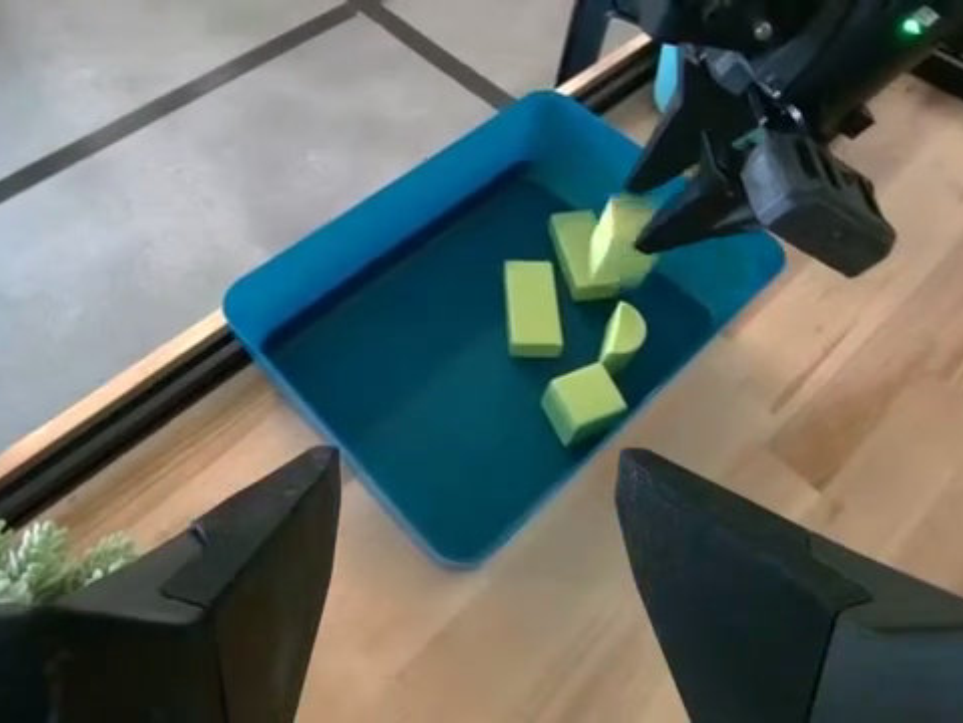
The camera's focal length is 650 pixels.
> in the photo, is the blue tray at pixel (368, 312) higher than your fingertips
Yes.
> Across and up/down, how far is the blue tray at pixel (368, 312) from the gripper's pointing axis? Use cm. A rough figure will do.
Move 5cm to the left and 5cm down.
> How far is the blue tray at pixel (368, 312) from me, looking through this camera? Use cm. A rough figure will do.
It's about 40cm away.
